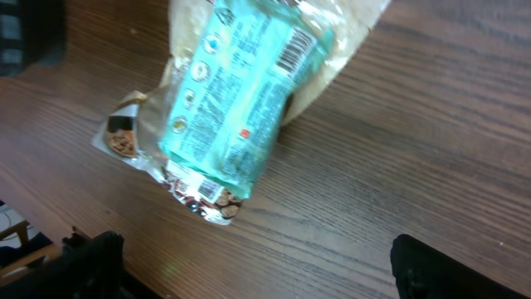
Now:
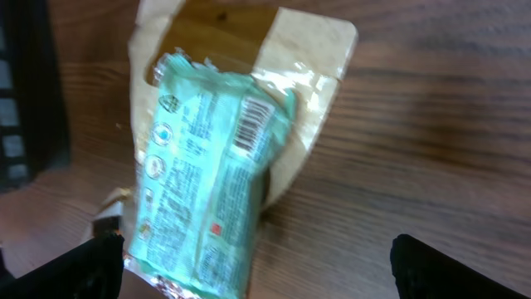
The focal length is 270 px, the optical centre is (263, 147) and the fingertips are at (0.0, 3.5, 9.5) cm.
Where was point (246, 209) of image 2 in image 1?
[277, 118]
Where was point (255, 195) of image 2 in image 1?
[282, 111]
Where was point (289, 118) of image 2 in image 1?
[328, 51]
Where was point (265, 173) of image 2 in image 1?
[291, 95]
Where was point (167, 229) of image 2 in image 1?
[203, 127]
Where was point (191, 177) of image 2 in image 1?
[232, 86]
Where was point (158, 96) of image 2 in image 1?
[214, 7]
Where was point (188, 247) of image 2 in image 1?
[218, 144]
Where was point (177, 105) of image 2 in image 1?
[232, 19]
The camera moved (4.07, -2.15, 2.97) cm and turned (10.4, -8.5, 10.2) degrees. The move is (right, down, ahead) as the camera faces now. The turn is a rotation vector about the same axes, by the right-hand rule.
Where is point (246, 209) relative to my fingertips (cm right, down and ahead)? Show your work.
Same point in image 1: (277, 118)
Lens distortion: small
With the camera's turn undone = (277, 118) rotated by (-10.4, 8.5, -10.2) degrees = (316, 161)
Parallax in x = 316 - 246 = 70 px
Pixels from centre = 316 - 263 = 53 px
Depth = (focal length * move right - pixels from centre * move ahead) / parallax = (270 * 4.07 - 53 * 2.97) / 70 = (1098.9 - 157.41) / 70 = 941.49 / 70 = 13.4 cm
Right of the camera = (x - centre x) * depth / focal length = (246 - 263) * 13.4 / 270 = -0.8 cm
Down from the camera = (y - centre y) * depth / focal length = (209 - 147) * 13.4 / 270 = 3.1 cm
Offset = (right, down, depth) - fingertips = (-0.8, 3.1, 13.4) - (0.0, 3.5, 9.5) = (-0.8, -0.4, 3.9) cm
Would closing now pinch that exact spot? no
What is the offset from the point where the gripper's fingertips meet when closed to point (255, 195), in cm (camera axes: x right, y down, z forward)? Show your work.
Same point in image 1: (282, 111)
Lens distortion: small
With the camera's turn undone = (282, 111) rotated by (-10.4, 8.5, -10.2) degrees = (320, 153)
Parallax in x = 320 - 255 = 65 px
Pixels from centre = 320 - 263 = 57 px
Depth = (focal length * move right - pixels from centre * move ahead) / parallax = (270 * 4.07 - 57 * 2.97) / 65 = (1098.9 - 169.29) / 65 = 929.61 / 65 = 14.3 cm
Right of the camera = (x - centre x) * depth / focal length = (255 - 263) * 14.3 / 270 = -0.4 cm
Down from the camera = (y - centre y) * depth / focal length = (195 - 147) * 14.3 / 270 = 2.5 cm
Offset = (right, down, depth) - fingertips = (-0.4, 2.5, 14.3) - (0.0, 3.5, 9.5) = (-0.4, -1.0, 4.8) cm
Would closing now pinch that exact spot? no
